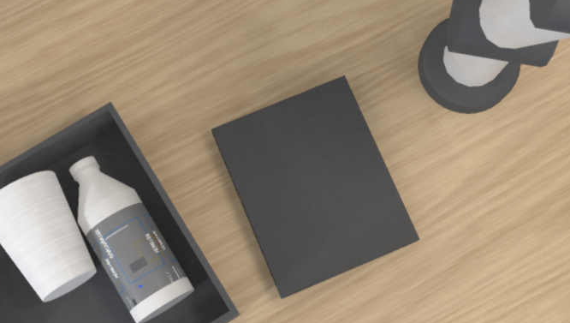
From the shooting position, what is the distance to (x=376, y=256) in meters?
0.929

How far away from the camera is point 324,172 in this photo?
946 millimetres

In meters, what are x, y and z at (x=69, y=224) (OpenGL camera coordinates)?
(-0.224, -0.066, -0.891)

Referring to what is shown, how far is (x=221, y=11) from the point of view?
101.2cm

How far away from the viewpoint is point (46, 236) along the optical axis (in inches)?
34.23

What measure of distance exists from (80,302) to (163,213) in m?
0.132

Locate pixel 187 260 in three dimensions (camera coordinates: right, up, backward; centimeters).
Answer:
(-10.8, -10.9, -94.8)

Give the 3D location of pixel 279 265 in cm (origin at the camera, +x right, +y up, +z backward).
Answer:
(-0.6, -11.1, -92.4)

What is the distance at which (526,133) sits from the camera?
0.992 meters

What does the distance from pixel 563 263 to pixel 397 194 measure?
0.665ft

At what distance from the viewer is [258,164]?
94.6 centimetres

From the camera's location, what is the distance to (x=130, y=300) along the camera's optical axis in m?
0.881

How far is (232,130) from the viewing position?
95.3 centimetres

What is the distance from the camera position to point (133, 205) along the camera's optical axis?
0.901 meters
